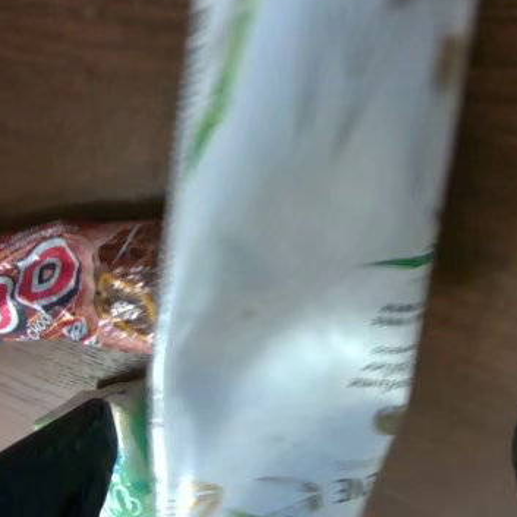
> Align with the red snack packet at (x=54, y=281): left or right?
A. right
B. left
B
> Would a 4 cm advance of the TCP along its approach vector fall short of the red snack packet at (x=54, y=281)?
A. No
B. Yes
B
